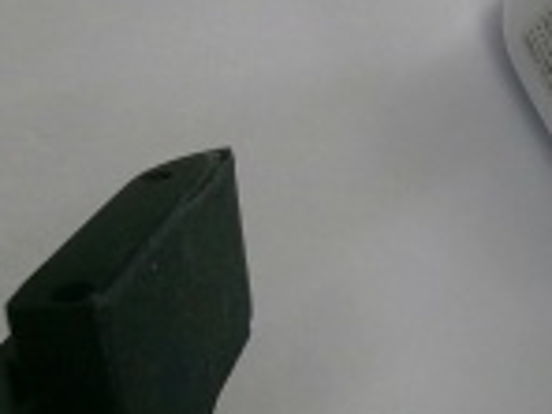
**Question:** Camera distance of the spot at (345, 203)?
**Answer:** 17.5 centimetres

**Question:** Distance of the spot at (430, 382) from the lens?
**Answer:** 16.5 centimetres

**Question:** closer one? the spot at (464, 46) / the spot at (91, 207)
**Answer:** the spot at (91, 207)

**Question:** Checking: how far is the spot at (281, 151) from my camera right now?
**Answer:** 17.5 centimetres

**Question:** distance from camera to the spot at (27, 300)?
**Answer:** 7.8 centimetres

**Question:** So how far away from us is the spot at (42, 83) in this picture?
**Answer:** 16.7 centimetres

